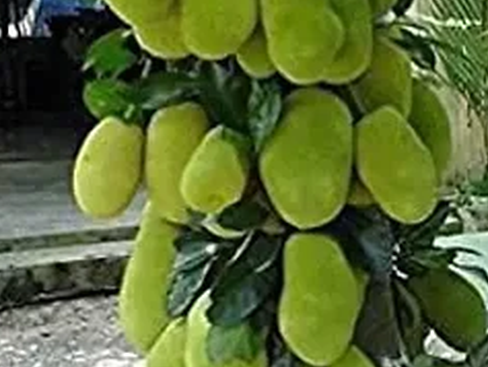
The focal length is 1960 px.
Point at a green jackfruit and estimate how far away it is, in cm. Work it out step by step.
Pixel: (147, 281)
Endpoints: (138, 351), (151, 205)
Size in the image = √((151 - 138)² + (351 - 205)²) = 147 px
Physical size ≈ 24.3 cm
Distance from the camera = focal length × physical size / size in the image = 1960 × 24.3 / 147 = 324.0 cm
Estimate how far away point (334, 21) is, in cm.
295.5
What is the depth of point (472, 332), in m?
3.64
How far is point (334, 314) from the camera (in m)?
3.11
